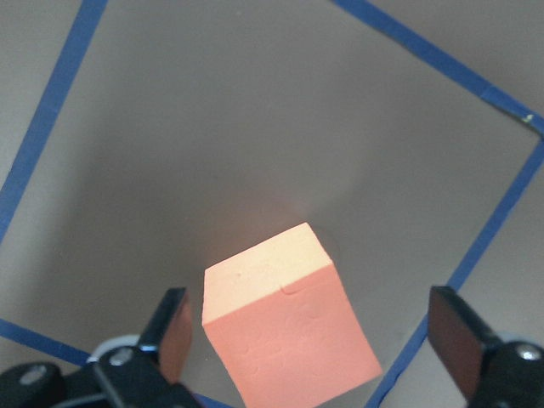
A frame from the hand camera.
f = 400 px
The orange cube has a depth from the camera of 0.161 m.
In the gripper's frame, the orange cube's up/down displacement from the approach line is 0.012 m down.
